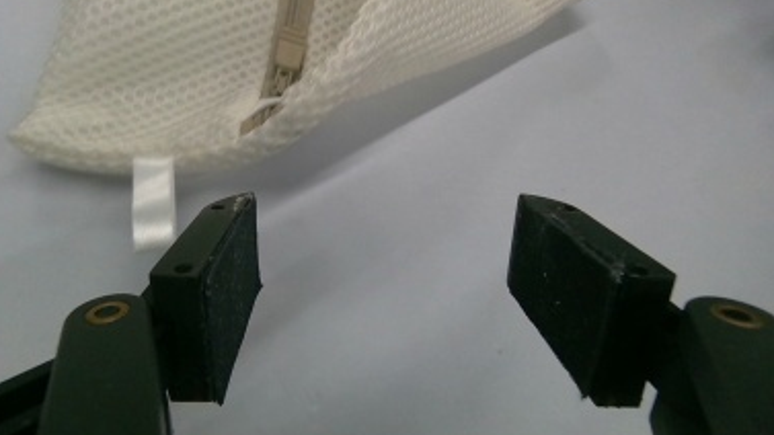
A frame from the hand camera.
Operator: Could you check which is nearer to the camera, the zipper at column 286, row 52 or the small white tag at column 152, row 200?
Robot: The small white tag
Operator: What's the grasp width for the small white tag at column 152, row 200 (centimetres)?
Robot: Around 1.3 cm
